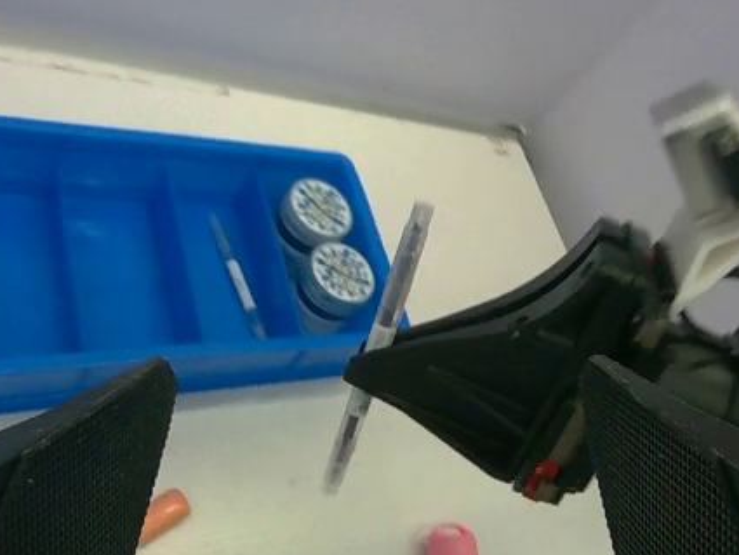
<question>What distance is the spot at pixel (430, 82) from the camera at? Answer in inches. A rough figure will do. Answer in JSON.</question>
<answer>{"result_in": 35}</answer>
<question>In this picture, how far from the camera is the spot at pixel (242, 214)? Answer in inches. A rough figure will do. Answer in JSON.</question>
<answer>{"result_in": 25}</answer>
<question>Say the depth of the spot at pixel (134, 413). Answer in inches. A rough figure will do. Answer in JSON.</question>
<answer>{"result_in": 5}</answer>
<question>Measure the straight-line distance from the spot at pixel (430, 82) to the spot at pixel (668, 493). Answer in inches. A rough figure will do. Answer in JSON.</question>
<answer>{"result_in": 33}</answer>
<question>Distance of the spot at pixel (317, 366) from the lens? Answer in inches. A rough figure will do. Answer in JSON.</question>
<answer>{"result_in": 23}</answer>
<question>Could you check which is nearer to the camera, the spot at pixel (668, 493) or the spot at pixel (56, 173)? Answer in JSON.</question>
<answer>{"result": "spot at pixel (668, 493)"}</answer>
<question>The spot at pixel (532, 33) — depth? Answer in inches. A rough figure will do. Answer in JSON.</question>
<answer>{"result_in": 33}</answer>
